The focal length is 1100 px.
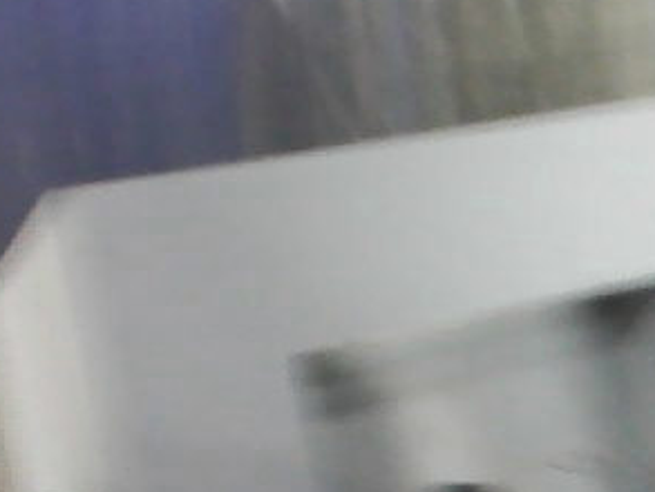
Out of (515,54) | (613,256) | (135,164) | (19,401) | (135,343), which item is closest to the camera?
(135,343)

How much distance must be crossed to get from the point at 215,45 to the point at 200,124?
0.052 feet

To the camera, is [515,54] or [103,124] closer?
[103,124]

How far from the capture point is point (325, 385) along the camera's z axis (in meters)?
0.122

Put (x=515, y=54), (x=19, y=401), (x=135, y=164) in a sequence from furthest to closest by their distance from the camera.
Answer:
(x=515, y=54) > (x=135, y=164) > (x=19, y=401)

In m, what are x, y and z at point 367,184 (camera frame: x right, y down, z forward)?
(0.004, -0.007, 0.121)

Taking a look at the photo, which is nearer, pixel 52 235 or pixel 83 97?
pixel 52 235

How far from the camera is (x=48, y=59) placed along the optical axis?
0.194 meters

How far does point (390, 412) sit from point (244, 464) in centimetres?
2.2

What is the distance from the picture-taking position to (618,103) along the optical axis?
230 mm

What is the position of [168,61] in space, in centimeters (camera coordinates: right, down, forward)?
(-2.9, -3.3, 20.1)

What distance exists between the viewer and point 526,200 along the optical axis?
12.7 centimetres

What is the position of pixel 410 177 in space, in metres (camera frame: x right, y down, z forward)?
(0.009, -0.007, 0.123)

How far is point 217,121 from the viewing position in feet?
0.660

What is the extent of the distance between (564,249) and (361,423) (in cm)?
3.1

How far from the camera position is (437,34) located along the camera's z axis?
8.62 inches

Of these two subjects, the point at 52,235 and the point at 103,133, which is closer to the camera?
the point at 52,235

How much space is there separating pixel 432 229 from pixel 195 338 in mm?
30

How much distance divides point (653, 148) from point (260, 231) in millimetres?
50

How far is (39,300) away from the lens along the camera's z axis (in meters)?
0.123

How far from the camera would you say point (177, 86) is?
0.659ft

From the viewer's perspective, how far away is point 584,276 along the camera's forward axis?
0.423 feet
